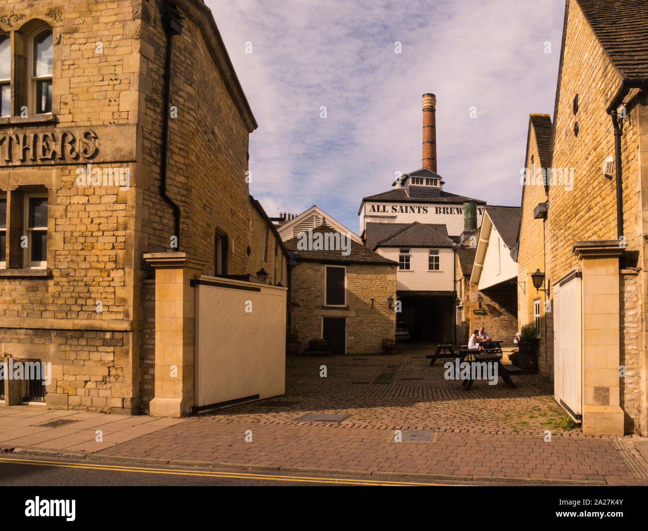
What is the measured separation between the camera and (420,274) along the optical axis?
36250 mm

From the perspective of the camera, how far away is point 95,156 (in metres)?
10.0

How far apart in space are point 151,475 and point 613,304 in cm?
706

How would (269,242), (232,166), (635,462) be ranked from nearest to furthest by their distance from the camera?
(635,462), (232,166), (269,242)

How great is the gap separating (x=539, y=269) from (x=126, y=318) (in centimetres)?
1216

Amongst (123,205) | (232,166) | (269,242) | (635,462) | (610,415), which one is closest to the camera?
(635,462)

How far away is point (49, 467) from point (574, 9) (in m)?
13.5

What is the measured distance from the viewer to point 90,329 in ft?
32.0

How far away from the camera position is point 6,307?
10.3 meters

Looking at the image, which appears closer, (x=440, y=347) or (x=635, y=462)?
(x=635, y=462)

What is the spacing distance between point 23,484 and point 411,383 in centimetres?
1103

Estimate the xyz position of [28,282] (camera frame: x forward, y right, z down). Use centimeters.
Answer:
(1023, -593, 34)

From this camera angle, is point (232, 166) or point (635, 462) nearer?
point (635, 462)

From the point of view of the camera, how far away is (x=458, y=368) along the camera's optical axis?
15562 millimetres

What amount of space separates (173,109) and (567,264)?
9.88 meters

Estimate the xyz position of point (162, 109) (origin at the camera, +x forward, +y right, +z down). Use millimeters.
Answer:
(10531, -3341, -3227)

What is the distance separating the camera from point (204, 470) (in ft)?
20.4

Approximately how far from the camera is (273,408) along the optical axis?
10.5m

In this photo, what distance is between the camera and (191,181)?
11.4 m

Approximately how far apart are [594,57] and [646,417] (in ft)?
22.7

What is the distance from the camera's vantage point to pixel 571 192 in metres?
12.1

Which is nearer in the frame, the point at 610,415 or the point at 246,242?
the point at 610,415

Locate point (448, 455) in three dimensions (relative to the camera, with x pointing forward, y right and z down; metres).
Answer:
(6.74, 1.64, 2.51)
